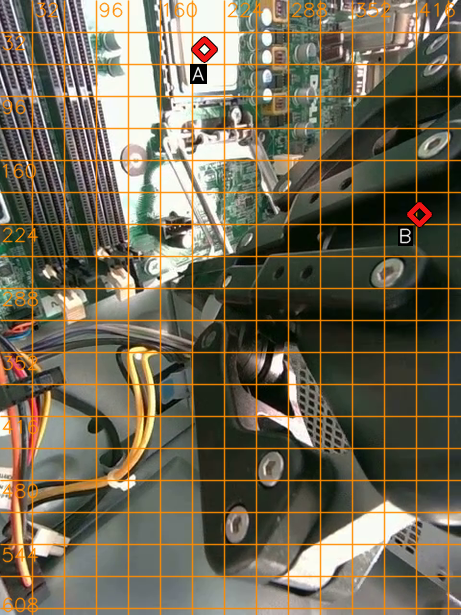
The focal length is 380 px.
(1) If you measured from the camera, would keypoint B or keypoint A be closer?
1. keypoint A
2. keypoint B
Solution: 2
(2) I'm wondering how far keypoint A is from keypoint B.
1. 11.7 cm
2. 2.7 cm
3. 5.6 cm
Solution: 1
